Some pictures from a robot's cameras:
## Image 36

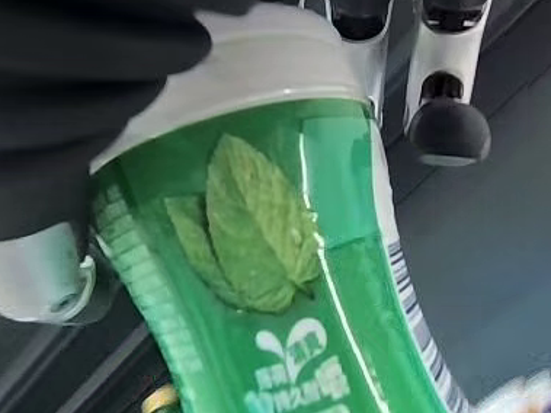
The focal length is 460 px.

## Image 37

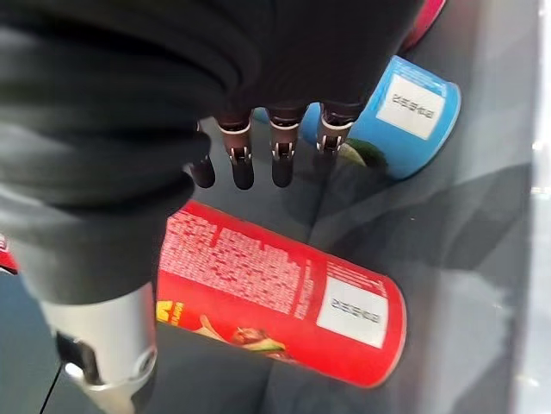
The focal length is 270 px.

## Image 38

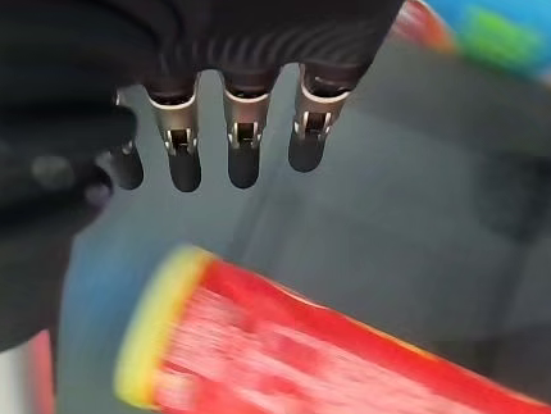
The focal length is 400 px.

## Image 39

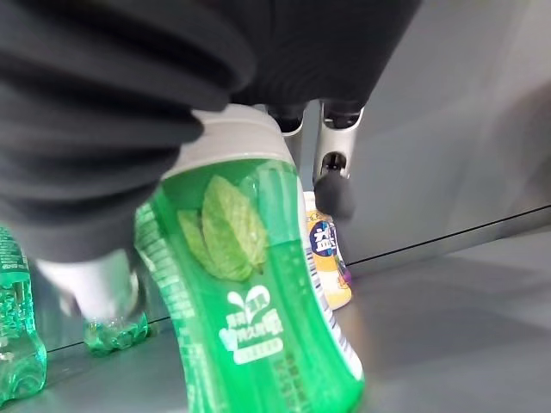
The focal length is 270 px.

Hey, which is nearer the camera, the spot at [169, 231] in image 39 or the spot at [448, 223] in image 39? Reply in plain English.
The spot at [169, 231] in image 39 sits closer.

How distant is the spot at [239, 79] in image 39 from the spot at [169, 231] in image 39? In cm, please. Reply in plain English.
Straight line: 4.1 centimeters.

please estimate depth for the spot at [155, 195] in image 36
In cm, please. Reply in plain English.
About 7.5 centimeters from the camera.

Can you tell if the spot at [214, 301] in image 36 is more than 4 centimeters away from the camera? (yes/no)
yes

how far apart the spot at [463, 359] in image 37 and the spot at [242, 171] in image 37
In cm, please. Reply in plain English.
I get 16.0 centimeters.

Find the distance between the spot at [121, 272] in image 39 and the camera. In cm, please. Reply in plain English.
Approximately 7.4 centimeters.

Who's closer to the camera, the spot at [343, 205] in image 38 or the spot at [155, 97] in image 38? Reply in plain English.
Looks like the spot at [155, 97] in image 38.

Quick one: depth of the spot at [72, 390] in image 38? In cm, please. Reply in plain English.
32.3 centimeters or so.

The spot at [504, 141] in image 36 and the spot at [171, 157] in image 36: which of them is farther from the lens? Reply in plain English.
That's the spot at [504, 141] in image 36.

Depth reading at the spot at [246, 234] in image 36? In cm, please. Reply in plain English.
That's 7.4 centimeters.

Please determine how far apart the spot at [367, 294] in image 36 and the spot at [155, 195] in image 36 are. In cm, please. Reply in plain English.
It's about 3.8 centimeters.

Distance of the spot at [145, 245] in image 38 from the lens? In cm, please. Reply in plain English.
The spot at [145, 245] in image 38 sits about 35.1 centimeters away.

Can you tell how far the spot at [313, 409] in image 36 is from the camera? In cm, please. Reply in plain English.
I'd say 7.5 centimeters.

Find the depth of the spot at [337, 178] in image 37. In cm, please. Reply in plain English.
That's 32.6 centimeters.

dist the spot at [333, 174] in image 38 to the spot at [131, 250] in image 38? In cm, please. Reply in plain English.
About 19.2 centimeters.

